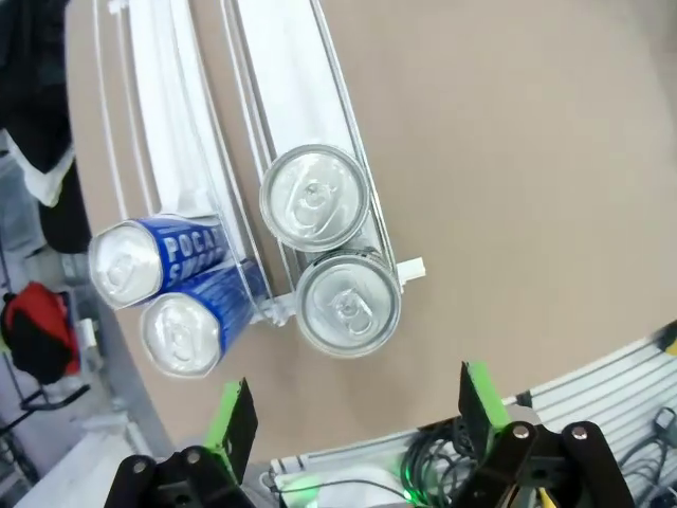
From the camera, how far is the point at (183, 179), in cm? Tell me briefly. The distance from the camera to the point at (183, 179) is 32.0 cm.
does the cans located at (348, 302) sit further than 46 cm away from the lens nope
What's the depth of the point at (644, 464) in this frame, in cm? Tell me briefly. The estimated depth of the point at (644, 464) from the camera is 54.9 cm.
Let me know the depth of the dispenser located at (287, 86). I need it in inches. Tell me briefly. Relative to the camera, the dispenser located at (287, 86) sits at a depth of 12.1 in.
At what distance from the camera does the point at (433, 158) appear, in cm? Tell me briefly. The estimated depth of the point at (433, 158) from the camera is 32.3 cm.
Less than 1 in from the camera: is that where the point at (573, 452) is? nope
